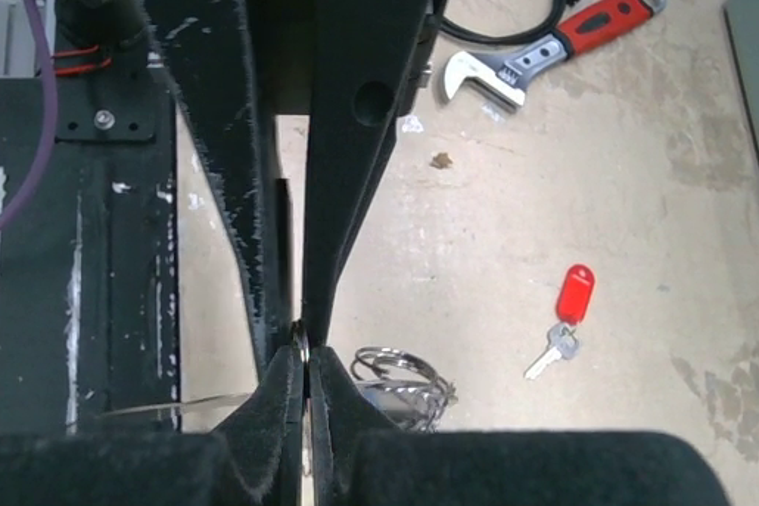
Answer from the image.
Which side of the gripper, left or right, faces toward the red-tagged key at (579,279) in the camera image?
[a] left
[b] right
[b]
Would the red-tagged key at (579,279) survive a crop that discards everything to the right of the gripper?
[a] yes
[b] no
[b]
